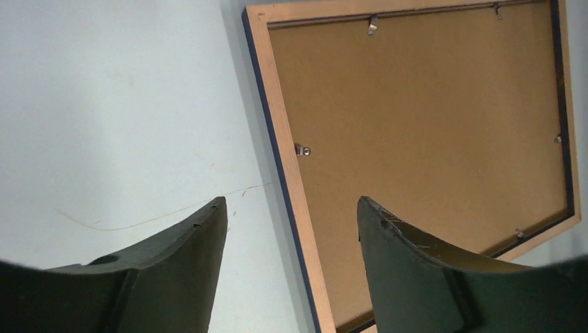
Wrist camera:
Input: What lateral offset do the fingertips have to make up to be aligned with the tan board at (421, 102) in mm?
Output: right: 141 mm
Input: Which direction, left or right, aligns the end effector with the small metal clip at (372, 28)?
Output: right
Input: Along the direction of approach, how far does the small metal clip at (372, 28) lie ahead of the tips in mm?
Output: around 218 mm
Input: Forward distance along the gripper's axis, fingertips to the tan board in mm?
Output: around 184 mm
